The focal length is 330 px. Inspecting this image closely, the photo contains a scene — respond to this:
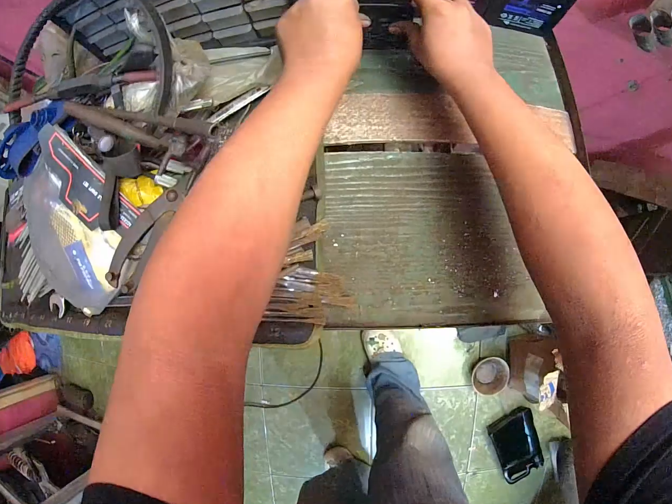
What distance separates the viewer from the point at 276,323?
0.340m

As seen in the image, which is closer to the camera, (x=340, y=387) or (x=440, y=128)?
(x=440, y=128)

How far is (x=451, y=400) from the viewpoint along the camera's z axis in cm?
106.6

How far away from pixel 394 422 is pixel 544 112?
704 millimetres

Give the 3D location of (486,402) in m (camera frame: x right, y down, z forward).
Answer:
(0.559, 0.557, 1.042)

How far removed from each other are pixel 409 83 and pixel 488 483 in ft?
4.676

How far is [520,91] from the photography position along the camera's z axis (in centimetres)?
36.0

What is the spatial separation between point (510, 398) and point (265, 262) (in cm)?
119.0

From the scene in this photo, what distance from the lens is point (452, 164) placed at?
36.6cm

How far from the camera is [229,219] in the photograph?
7.76 inches

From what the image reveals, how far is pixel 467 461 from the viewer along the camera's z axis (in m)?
1.020

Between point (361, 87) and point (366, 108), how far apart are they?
0.031 meters

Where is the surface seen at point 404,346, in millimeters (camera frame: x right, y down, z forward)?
(237, 325, 1089)

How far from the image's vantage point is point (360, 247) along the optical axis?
1.201 feet

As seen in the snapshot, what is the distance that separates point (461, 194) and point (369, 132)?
0.132 m

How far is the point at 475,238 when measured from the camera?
14.09 inches

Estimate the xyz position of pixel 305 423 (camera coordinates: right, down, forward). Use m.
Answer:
(-0.124, 0.627, 1.092)

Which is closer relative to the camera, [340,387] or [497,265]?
[497,265]

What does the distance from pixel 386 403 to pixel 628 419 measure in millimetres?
758

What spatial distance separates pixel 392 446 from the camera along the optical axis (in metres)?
0.607
